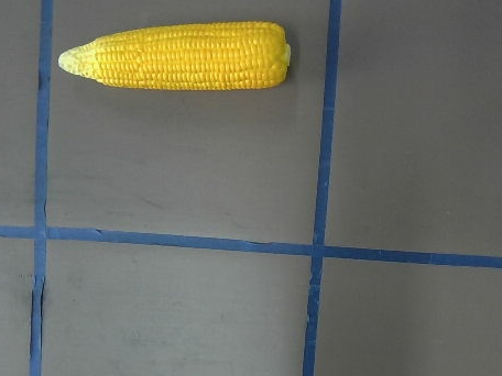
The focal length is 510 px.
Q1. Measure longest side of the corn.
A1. 0.18 metres

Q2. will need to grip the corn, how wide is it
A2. 0.05 metres

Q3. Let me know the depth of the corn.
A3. 0.38 metres

